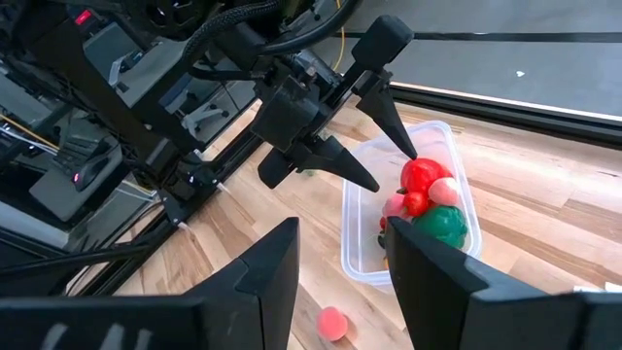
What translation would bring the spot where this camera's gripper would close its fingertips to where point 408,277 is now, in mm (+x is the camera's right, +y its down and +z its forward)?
(14, 9, -24)

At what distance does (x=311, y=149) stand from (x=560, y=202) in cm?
25.4

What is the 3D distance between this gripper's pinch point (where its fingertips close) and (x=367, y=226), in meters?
0.27

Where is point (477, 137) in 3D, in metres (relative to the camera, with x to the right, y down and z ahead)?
(0.209, -0.050, 0.414)

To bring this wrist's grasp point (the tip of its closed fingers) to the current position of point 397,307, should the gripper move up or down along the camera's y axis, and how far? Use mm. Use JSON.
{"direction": "down", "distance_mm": 119}

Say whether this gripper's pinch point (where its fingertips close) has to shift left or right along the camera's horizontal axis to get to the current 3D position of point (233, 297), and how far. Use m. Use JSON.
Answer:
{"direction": "left", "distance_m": 0.026}

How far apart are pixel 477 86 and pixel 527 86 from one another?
0.777 feet

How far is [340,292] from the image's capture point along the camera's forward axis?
1.225 feet

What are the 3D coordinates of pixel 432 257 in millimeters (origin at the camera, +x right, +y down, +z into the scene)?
(27, 19, 74)

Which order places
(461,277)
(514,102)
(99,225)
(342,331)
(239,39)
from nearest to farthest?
(461,277), (239,39), (342,331), (514,102), (99,225)

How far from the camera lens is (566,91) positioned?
1399 mm

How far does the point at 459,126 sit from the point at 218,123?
3050mm

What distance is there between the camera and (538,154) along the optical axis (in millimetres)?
357

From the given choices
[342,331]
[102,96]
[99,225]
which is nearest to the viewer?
[342,331]

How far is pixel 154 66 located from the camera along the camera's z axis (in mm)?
1192

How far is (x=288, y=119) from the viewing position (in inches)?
10.64

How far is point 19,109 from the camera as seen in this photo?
8.771 ft

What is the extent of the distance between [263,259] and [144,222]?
758 millimetres

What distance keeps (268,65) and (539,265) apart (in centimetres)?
30.5

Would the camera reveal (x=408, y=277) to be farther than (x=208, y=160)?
No

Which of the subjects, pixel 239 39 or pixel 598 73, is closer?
pixel 239 39

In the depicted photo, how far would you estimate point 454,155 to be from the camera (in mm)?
303

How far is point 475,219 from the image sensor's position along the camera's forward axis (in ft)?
0.83

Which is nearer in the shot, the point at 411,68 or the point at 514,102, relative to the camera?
the point at 514,102

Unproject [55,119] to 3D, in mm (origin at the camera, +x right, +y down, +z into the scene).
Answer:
(-2379, -514, 2851)

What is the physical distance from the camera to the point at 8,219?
280.5cm

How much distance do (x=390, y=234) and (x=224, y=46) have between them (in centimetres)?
23.9
